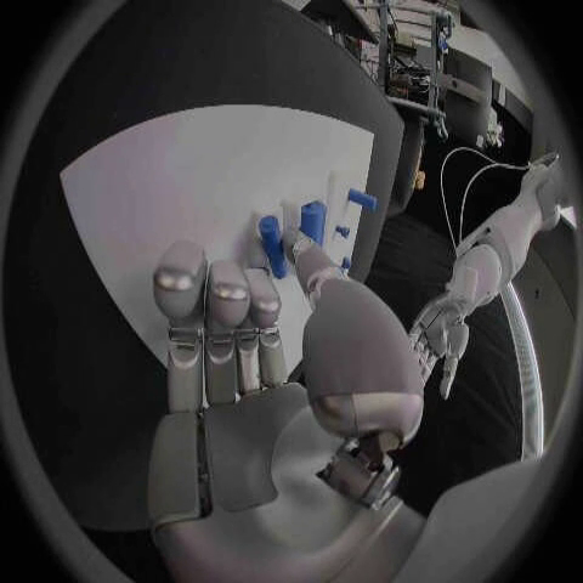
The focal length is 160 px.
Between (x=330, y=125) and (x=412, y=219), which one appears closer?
(x=330, y=125)

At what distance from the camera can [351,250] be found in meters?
0.361

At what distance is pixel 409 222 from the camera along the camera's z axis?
213.9cm

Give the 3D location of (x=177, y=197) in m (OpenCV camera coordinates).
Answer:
(-0.063, -0.044, 0.076)

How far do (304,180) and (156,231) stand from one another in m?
0.132

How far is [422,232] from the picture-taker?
6.549ft

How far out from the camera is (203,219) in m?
0.094

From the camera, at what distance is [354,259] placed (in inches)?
16.78

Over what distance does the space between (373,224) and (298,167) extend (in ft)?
1.411

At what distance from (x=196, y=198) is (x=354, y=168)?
0.226 metres

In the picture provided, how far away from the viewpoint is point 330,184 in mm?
178

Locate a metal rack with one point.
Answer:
[411,50]

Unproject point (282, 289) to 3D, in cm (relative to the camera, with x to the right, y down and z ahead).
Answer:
(-0.5, -0.1, 19.5)

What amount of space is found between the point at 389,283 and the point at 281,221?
1.479 meters

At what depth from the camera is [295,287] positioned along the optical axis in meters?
0.217

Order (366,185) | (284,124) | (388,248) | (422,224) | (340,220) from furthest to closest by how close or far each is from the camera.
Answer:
1. (422,224)
2. (388,248)
3. (366,185)
4. (340,220)
5. (284,124)

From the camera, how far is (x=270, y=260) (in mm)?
149

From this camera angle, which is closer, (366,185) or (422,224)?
(366,185)
